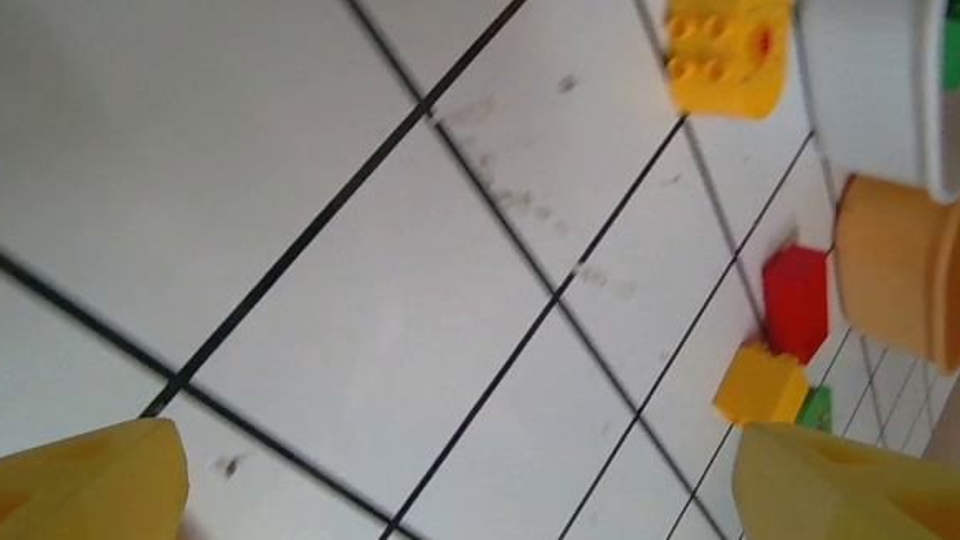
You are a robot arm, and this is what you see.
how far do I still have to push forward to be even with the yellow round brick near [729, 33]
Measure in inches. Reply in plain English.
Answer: In the pointing direction, the distance still to close between the jaws and the yellow round brick near [729, 33] is 6.9 in.
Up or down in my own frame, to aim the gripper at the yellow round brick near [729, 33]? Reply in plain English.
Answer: In the tool frame, the vertical direction toward the yellow round brick near [729, 33] is up.
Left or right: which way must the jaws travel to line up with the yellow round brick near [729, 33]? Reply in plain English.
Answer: To reach the yellow round brick near [729, 33], the hand has to go right.
